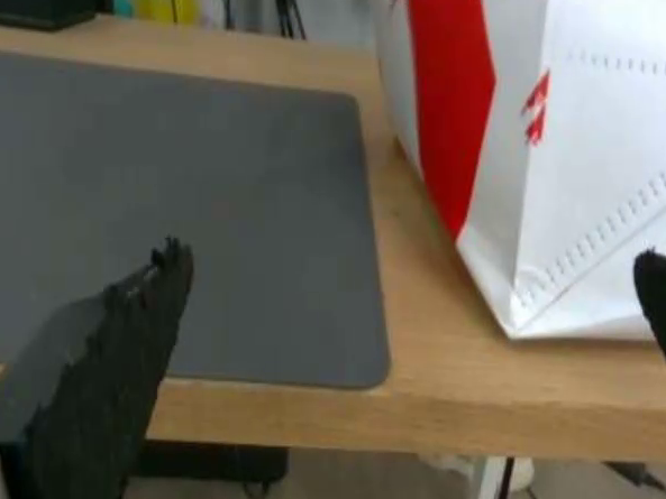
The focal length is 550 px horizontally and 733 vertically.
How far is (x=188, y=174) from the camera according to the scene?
14.39 inches

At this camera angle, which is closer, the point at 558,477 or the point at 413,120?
the point at 413,120

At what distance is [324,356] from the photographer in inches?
8.89

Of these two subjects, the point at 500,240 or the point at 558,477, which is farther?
the point at 558,477

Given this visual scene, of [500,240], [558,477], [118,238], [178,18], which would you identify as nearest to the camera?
[500,240]

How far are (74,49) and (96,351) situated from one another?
574 mm

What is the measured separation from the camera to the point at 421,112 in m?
0.291

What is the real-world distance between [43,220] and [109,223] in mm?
33

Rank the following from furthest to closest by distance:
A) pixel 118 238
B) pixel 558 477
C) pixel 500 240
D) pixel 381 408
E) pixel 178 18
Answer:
pixel 558 477 → pixel 178 18 → pixel 118 238 → pixel 500 240 → pixel 381 408

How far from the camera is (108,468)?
9.4 centimetres

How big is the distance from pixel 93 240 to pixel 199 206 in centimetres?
6.1

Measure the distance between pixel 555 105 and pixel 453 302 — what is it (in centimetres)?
8.5

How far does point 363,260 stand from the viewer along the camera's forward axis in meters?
0.291

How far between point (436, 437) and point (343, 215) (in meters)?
0.145

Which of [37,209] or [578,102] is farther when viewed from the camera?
[37,209]

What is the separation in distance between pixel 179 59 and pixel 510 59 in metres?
0.441

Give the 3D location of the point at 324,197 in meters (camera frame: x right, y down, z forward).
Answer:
(-0.005, -0.025, 0.355)

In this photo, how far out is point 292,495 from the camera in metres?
1.262

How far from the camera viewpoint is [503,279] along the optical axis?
24.1 cm

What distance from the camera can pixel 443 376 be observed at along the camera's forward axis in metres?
0.221

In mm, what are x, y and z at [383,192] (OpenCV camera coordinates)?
(35, -29, 371)

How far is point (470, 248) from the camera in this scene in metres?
0.257

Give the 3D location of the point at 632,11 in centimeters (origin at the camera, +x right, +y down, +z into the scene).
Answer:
(12.0, -7.2, 20.9)
